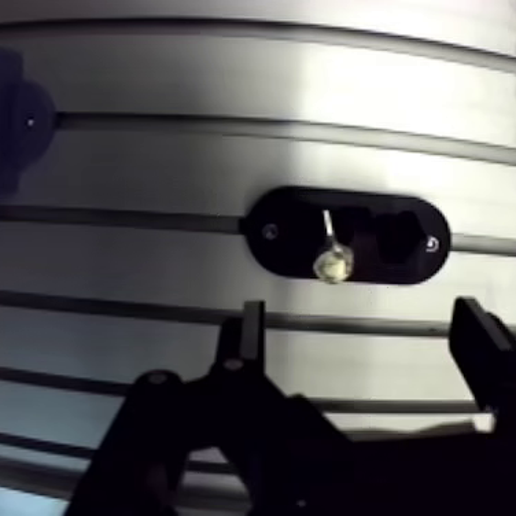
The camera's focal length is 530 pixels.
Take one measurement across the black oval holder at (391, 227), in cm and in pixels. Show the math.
Physical size ≈ 10.7 cm
Opposite edges: (240, 228), (451, 243)
Size in the image = sqrt((451 - 240)^2 + (243 - 228)^2) = 212 px
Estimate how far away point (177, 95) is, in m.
0.249
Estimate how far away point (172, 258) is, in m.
0.271
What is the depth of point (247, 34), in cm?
24.6
